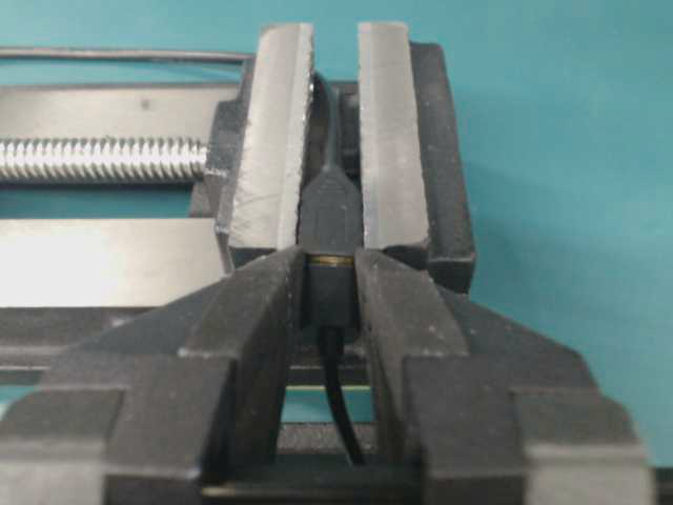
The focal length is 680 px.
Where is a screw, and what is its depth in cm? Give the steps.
Position in the image: (28, 160)
Edges: (103, 138), (103, 182)
Apparent size = 182 - 138 = 44 px
Physical size ≈ 1.5 cm
Distance from the camera = focal length × physical size / apparent size = 680 × 1.5 / 44 = 23.2 cm
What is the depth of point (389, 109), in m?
0.23
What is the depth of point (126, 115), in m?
0.28
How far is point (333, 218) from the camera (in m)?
0.19
